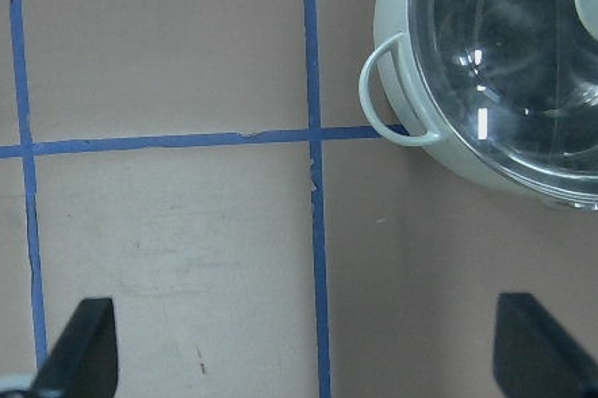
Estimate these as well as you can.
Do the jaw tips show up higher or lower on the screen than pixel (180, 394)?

higher

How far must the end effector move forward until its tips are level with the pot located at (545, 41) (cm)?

about 30.7cm

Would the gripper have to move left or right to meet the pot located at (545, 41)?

right

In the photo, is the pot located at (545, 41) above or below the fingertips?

above

